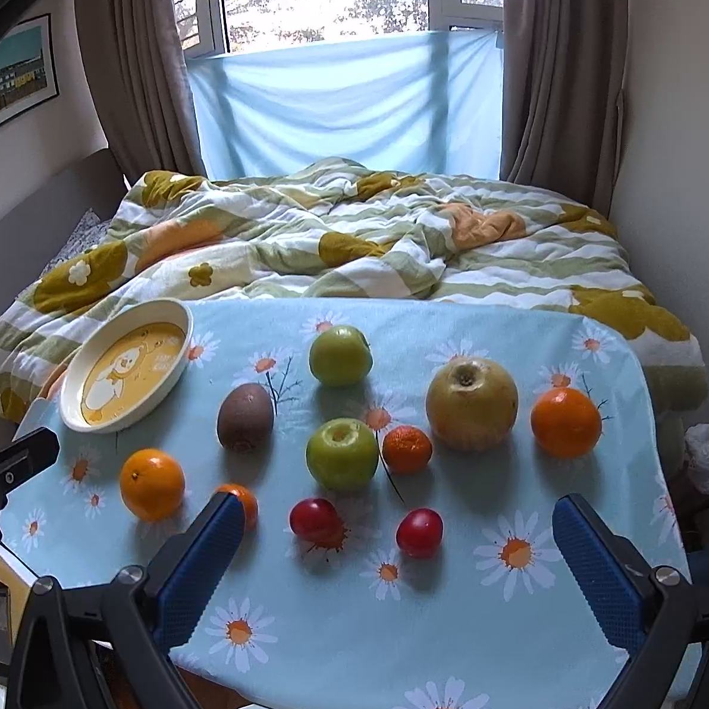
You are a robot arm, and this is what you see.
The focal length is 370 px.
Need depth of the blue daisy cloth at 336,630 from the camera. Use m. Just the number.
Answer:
0.203
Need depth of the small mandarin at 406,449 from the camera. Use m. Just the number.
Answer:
0.257
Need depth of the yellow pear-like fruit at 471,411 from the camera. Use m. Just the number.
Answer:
0.250
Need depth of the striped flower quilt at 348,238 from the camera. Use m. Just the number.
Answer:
0.767
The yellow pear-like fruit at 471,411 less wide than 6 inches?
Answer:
yes
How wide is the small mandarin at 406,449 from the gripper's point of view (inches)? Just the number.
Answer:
1.4
